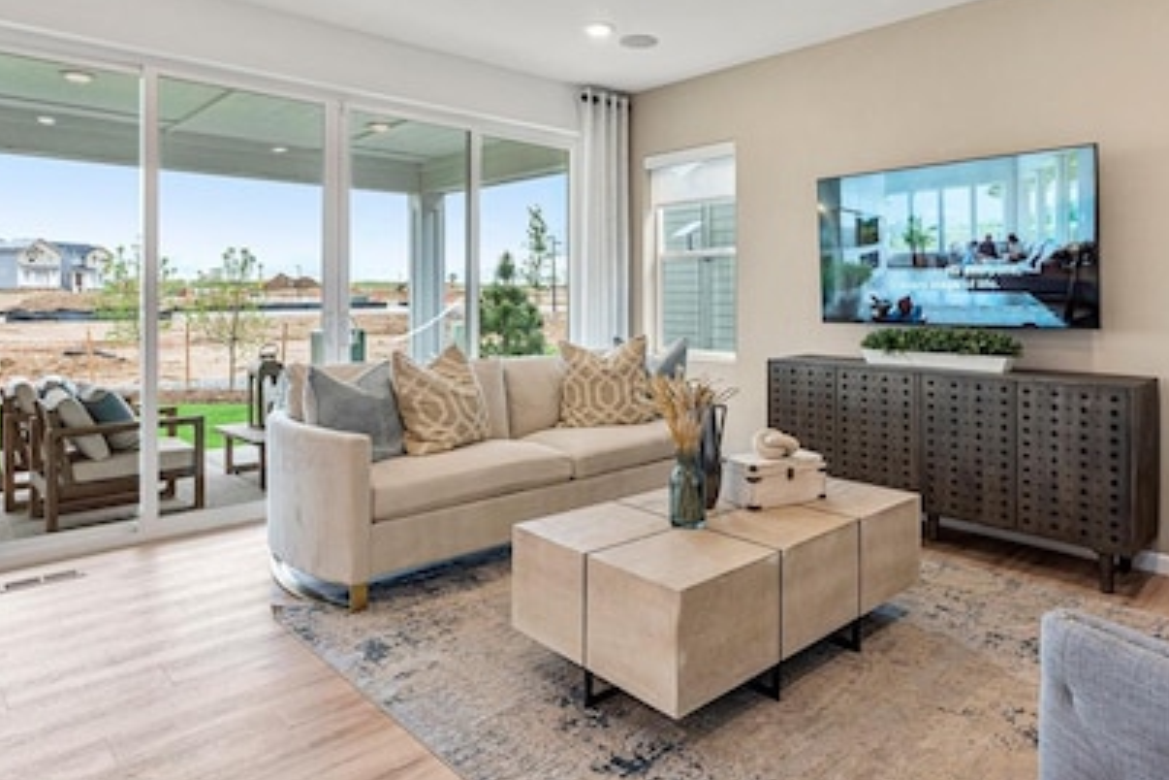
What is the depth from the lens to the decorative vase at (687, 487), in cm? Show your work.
Edges: (686, 455), (686, 529)
Real size across the line of sight ≈ 24.3 cm
Size in pixels = 529 − 455 = 74 px
Focal length ≈ 800 px
Distance = focal length × real size / size in pixels = 800 × 24.3 / 74 = 262.7 cm
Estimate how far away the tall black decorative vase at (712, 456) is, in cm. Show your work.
Edges: (716, 403), (708, 509)
Real size across the line of sight ≈ 37.0 cm
Size in pixels = √((716 − 708)² + (509 − 403)²) = 106 px
Distance = focal length × real size / size in pixels = 800 × 37.0 / 106 = 279.2 cm
